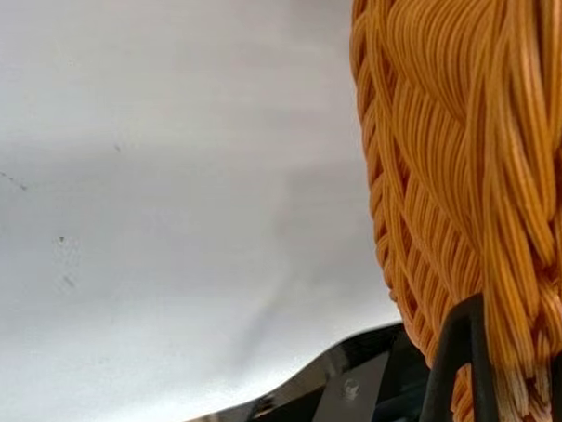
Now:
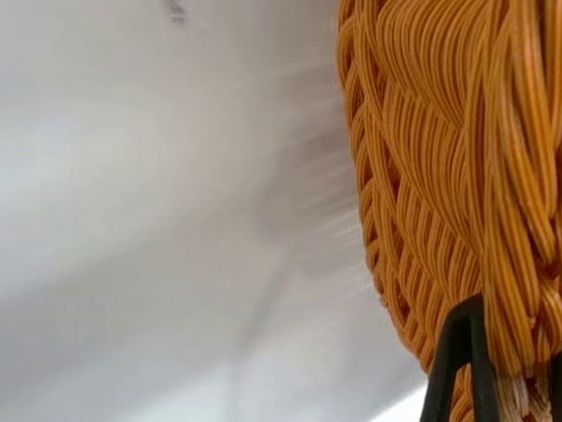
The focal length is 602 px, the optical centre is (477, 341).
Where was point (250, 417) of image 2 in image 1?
[230, 207]
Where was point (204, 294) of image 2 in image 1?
[242, 40]
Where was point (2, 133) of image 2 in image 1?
out of view
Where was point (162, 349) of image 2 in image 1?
[183, 76]
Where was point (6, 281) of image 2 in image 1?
out of view
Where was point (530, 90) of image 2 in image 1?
moved
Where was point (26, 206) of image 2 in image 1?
out of view
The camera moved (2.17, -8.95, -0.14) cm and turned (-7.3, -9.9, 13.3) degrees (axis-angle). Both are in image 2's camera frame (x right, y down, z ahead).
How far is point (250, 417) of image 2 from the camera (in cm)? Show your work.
Same point in image 1: (230, 207)
Lens distortion: small
Corrected for the turn = (230, 207) rotated by (7.3, 9.9, -13.3) degrees = (307, 183)
Shift in y = 183 - 417 = -234 px
Pixels from centre = 183 - 341 = -158 px
Depth = (focal length * move down - pixels from centre * move ahead) / shift = (602 * (-8.95) - (-158) * (-0.14)) / (-234) = (-5387.9 - 22.12) / (-234) = -5410.02 / (-234) = 23.1 cm
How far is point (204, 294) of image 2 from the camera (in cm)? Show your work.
Same point in image 1: (242, 40)
Lens distortion: small
Corrected for the turn = (242, 40) rotated by (7.3, 9.9, -13.3) degrees = (273, 13)
Shift in y = 13 - 294 = -281 px
Pixels from centre = 13 - 341 = -328 px
Depth = (focal length * move down - pixels from centre * move ahead) / shift = (602 * (-8.95) - (-328) * (-0.14)) / (-281) = (-5387.9 - 45.92) / (-281) = -5433.82 / (-281) = 19.3 cm
